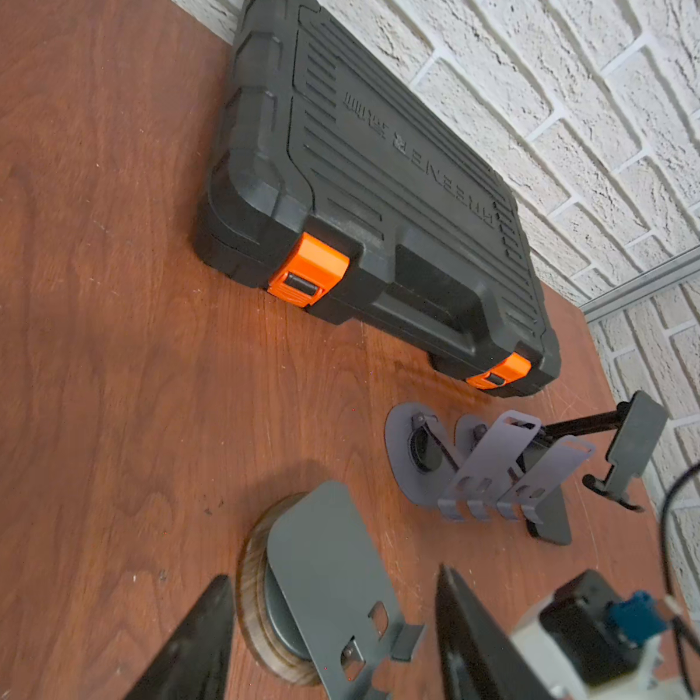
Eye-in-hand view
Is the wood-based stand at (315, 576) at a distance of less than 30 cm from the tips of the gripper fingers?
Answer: Yes
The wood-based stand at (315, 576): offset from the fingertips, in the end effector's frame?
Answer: Left: 1.2 cm / down: 10.2 cm / forward: 7.6 cm
